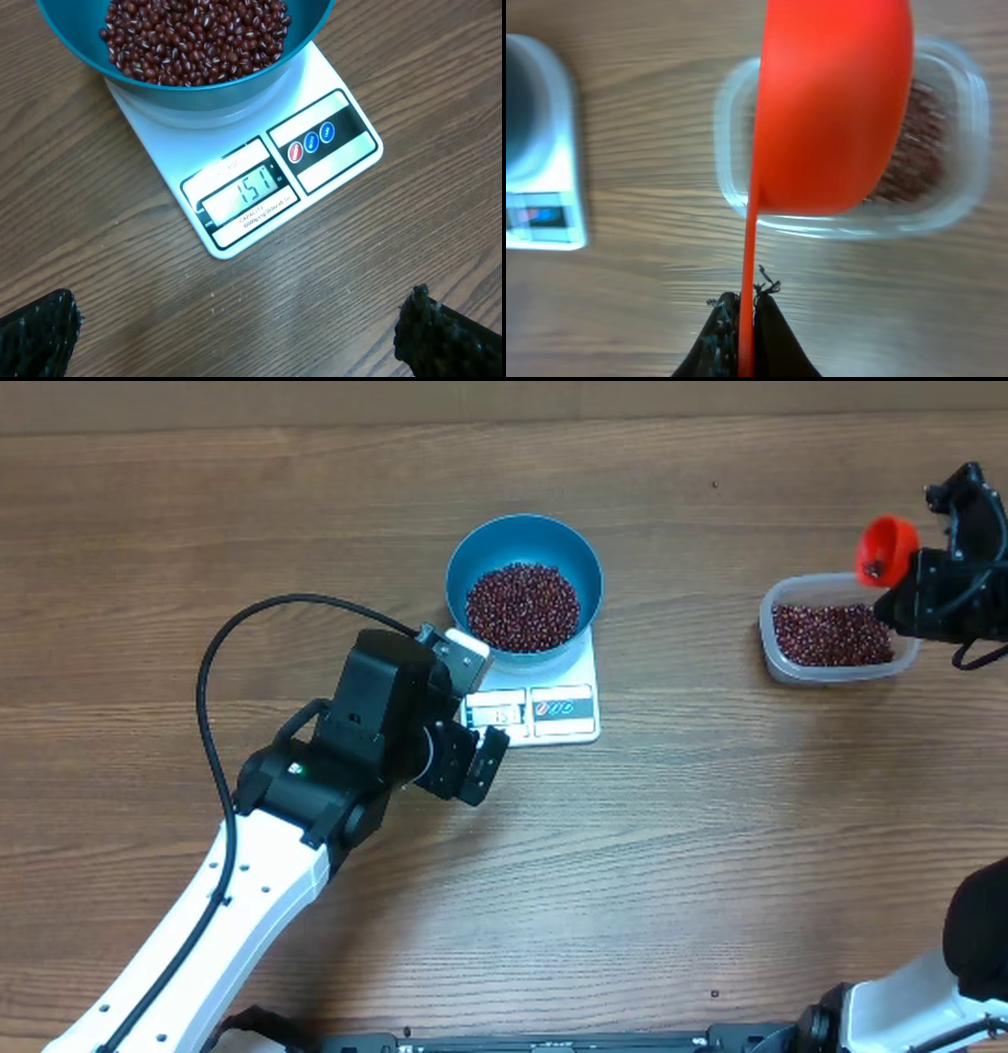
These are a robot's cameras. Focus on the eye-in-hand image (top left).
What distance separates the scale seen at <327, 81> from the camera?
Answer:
The scale seen at <327, 81> is at a depth of 25.7 centimeters.
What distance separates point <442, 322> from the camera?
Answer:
The range from the camera to point <442, 322> is 8.0 centimeters.
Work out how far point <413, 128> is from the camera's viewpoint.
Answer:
Point <413, 128> appears at a camera distance of 27.7 centimeters.
